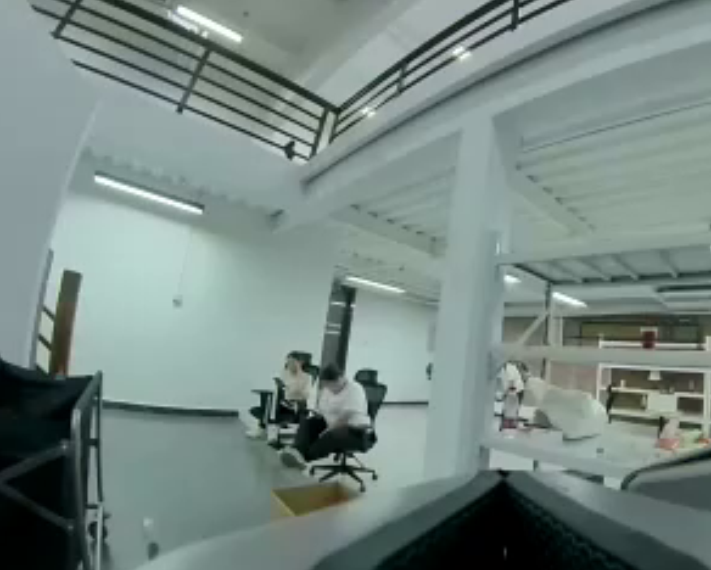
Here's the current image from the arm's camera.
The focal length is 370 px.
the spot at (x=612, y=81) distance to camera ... 4.3 feet
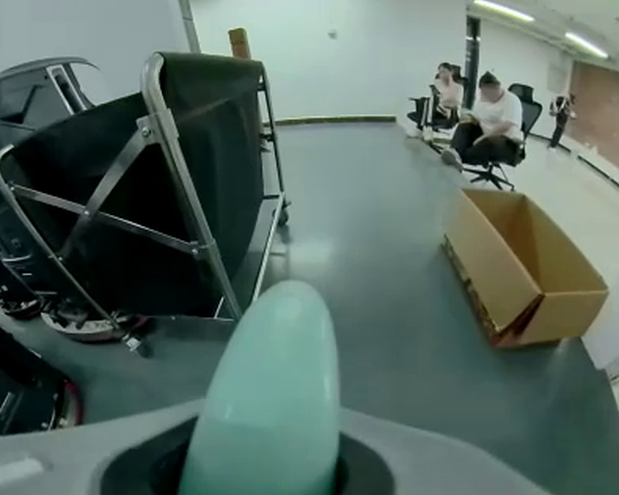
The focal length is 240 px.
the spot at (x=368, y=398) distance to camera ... 2.1 feet
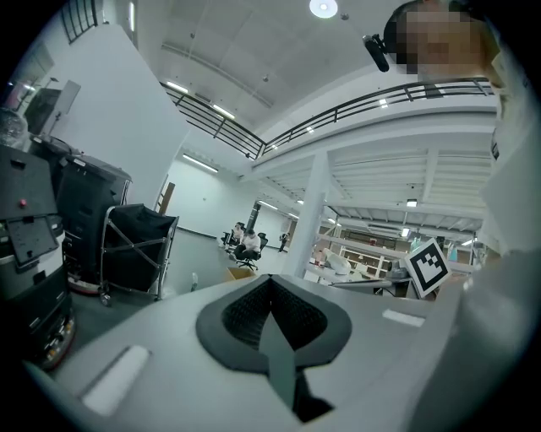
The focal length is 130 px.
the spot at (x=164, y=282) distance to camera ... 3.8 feet
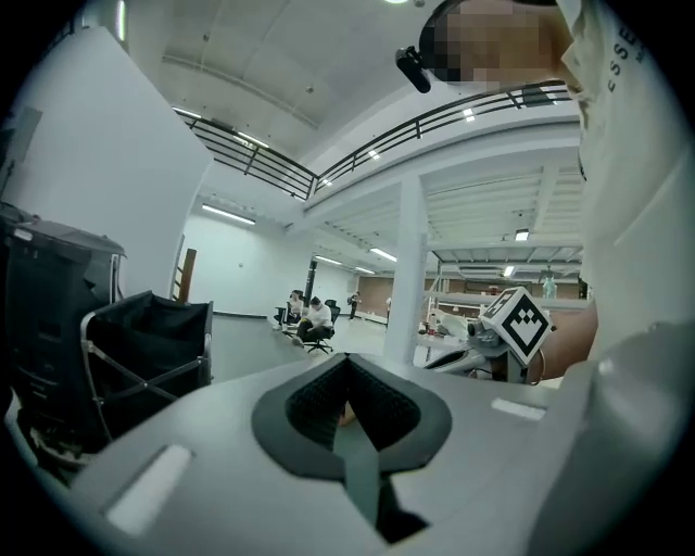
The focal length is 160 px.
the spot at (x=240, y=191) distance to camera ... 8.2 feet
